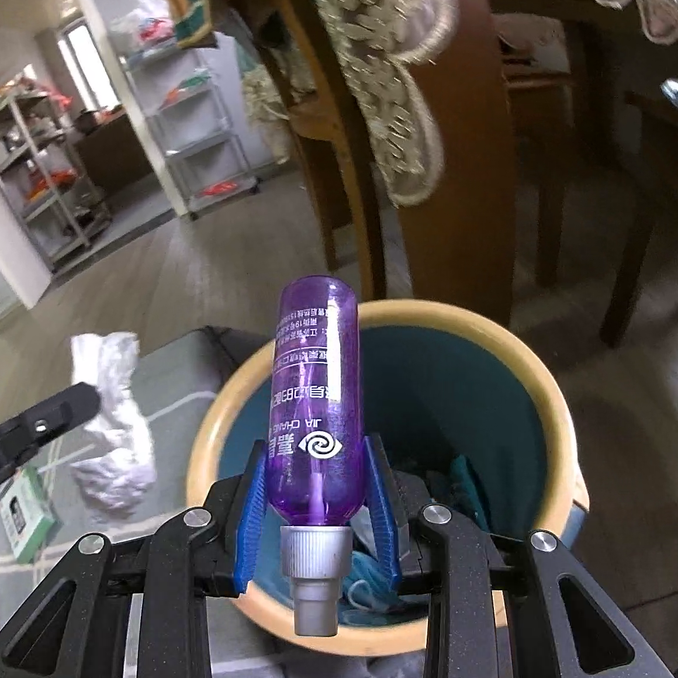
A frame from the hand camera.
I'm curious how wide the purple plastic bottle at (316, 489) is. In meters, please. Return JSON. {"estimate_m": 0.029}
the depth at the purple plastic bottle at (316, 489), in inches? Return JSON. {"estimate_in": 3.8}
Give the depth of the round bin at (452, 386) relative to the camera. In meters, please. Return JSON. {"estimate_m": 0.301}
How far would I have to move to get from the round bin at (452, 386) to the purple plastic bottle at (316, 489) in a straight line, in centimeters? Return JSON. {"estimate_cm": 23.6}
